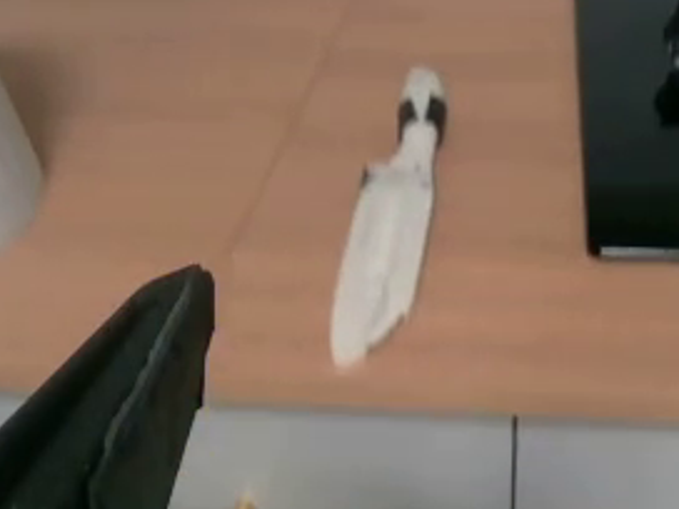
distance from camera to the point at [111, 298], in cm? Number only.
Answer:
42.5
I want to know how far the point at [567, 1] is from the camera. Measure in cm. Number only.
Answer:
68.8
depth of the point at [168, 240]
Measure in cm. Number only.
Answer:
46.0
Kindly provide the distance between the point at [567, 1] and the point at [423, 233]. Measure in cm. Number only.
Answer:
36.8
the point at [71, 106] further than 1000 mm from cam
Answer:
no
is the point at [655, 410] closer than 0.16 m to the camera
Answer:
no
